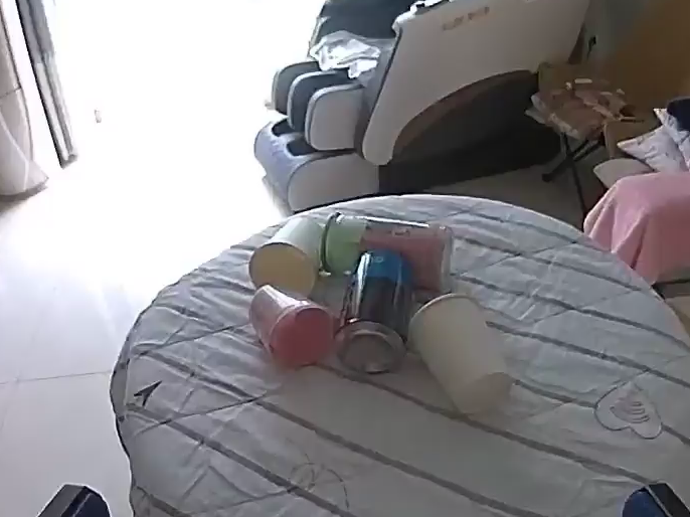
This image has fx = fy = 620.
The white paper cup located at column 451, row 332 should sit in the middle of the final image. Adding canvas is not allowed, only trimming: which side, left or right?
Left
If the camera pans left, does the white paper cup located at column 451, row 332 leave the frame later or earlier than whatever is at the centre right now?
Earlier
